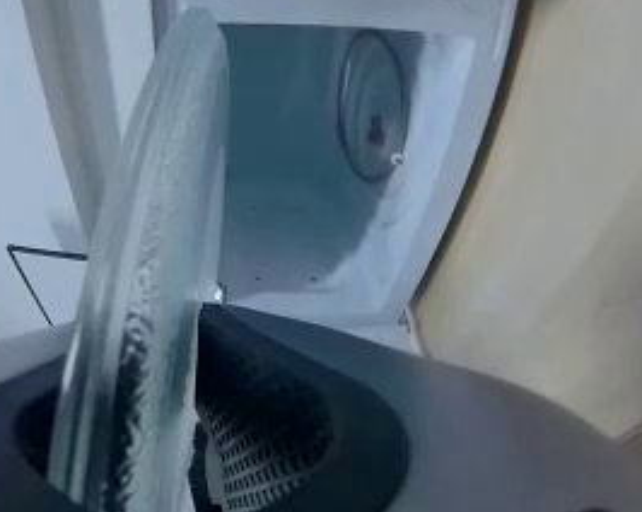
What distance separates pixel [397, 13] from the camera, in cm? 19.2
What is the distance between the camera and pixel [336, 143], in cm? 53.2
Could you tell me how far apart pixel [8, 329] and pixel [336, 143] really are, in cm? 242.4
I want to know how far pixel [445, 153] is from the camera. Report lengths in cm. 27.7
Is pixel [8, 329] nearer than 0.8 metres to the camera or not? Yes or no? No
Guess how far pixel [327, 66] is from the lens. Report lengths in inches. 18.2
